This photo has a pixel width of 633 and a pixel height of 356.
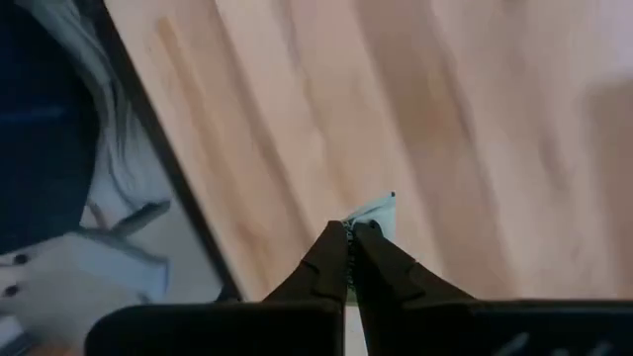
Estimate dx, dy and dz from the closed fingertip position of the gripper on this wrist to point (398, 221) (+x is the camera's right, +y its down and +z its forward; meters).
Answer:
(0.044, 0.011, 0.118)

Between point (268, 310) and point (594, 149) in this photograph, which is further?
point (594, 149)

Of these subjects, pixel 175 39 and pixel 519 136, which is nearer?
pixel 519 136

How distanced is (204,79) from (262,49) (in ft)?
0.190

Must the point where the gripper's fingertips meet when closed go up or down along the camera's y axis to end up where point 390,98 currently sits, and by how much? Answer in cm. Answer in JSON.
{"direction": "up", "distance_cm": 7.0}

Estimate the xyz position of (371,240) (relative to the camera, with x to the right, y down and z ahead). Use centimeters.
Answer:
(1.4, 1.7, 8.8)

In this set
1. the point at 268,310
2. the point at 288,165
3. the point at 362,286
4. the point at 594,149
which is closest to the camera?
the point at 268,310

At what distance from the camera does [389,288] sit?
6.4 cm

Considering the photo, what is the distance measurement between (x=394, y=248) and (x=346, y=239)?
1.4 cm

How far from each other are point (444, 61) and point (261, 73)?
0.123m

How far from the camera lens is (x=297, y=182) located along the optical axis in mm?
248

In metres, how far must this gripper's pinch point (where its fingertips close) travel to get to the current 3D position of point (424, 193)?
0.121

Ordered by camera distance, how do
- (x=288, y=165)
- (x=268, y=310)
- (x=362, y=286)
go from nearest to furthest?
(x=268, y=310) < (x=362, y=286) < (x=288, y=165)

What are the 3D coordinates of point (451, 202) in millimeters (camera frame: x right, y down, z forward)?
(85, 15, 209)

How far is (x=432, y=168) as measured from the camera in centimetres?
20.7

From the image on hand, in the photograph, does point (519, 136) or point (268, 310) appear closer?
point (268, 310)

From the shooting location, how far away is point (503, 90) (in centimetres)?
17.9

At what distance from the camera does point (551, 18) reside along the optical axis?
161 millimetres

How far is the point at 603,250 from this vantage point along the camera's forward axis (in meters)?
0.185

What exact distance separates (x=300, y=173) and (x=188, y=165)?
0.358ft

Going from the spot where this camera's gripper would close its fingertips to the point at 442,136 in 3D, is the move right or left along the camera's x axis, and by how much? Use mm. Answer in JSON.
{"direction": "right", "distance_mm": 65}

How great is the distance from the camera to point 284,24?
0.212m

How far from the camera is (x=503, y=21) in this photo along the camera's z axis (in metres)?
0.169

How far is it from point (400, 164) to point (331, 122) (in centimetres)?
5.5

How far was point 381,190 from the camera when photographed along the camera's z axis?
0.737 feet

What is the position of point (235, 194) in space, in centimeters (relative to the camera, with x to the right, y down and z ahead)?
(-7.3, 1.3, 27.5)
